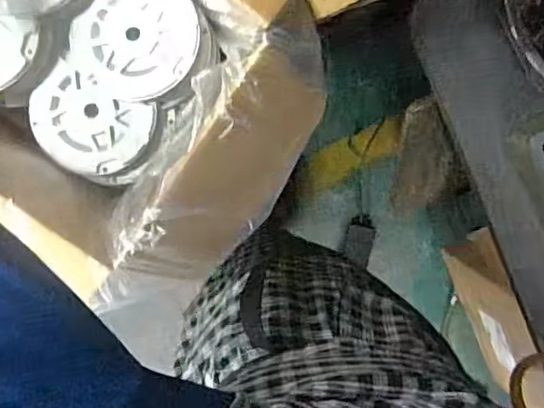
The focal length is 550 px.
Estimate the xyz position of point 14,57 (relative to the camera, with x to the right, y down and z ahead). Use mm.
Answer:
(-270, -154, 554)

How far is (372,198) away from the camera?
4.409 feet

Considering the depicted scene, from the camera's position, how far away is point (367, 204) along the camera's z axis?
1348 mm

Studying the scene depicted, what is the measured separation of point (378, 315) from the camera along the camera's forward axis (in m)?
0.59

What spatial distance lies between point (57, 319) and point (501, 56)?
19.88 inches

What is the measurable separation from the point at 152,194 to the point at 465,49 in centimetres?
36.1

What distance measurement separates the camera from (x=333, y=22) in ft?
4.12

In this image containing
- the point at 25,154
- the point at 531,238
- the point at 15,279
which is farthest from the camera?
the point at 531,238

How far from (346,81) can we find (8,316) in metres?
1.16

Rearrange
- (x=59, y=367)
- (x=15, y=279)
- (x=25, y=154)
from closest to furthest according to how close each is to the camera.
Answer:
(x=59, y=367), (x=15, y=279), (x=25, y=154)

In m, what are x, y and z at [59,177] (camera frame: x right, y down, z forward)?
(-0.228, -0.029, 0.572)

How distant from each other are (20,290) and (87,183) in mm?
363

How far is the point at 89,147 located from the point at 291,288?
10.53 inches

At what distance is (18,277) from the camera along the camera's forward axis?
0.26 meters

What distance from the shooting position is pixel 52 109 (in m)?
0.59

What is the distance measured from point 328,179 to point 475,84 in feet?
2.45

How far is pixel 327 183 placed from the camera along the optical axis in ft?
4.38

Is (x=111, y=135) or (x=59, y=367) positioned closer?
(x=59, y=367)

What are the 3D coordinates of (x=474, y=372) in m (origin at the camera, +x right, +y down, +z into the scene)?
(0.493, 0.409, 1.420)

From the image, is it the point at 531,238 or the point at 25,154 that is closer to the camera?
the point at 25,154

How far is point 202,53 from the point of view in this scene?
22.76 inches

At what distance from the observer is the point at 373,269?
1367 mm
